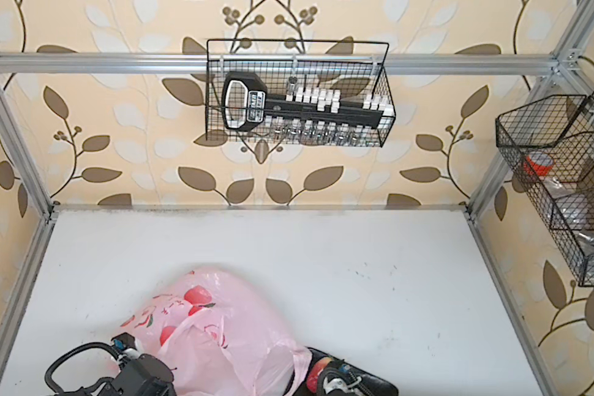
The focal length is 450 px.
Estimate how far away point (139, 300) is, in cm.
97.6
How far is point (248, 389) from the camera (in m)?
0.793
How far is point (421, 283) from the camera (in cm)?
107.9
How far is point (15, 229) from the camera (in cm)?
110.3
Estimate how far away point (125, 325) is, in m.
0.923
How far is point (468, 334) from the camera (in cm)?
99.0
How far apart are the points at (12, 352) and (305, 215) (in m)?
0.787
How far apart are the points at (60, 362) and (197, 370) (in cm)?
30.6
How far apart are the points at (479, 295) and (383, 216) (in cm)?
31.7
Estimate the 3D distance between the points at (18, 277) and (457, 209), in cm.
118.5
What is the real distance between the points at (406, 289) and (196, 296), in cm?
50.2
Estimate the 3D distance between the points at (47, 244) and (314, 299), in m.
0.693
